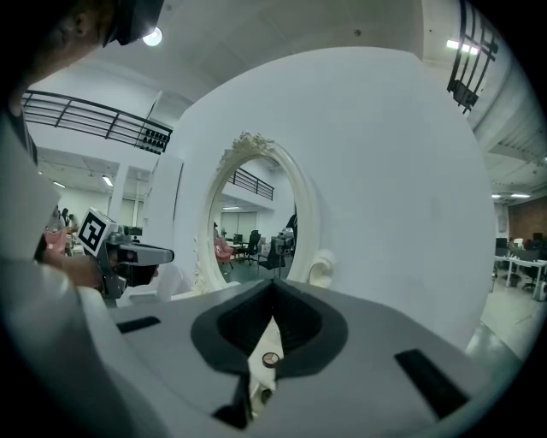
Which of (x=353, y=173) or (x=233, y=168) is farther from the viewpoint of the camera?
(x=233, y=168)

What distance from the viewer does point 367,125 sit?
0.27m

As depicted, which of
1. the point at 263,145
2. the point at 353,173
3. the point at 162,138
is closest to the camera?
the point at 353,173

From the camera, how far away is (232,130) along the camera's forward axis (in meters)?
0.63

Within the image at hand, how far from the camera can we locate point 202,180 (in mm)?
766

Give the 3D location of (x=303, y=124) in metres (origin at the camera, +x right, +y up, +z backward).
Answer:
(0.104, 0.316, -0.378)

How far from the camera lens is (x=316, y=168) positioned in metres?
0.34

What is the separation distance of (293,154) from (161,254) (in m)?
0.43

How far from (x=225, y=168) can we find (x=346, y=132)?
0.48 m

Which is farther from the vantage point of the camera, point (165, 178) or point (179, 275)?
point (165, 178)

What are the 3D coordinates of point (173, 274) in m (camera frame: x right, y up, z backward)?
(-0.742, -0.425, -0.778)

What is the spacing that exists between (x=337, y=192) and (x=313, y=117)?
0.919 feet

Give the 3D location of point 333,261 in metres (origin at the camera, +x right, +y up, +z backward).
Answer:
(0.147, -0.107, -0.289)

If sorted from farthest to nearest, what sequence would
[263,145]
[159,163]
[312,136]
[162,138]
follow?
[162,138] > [159,163] > [263,145] > [312,136]

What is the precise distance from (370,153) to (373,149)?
0.61 inches

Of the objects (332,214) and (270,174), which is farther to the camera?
(270,174)

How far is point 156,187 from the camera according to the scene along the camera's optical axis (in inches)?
37.35

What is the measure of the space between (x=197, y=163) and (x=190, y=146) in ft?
1.56

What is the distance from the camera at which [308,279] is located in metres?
0.29

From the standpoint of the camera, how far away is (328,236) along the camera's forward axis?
1.016ft

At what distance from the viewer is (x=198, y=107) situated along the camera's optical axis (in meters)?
1.36

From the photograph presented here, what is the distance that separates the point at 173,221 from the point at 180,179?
428 millimetres

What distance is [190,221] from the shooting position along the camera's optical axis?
81.4cm
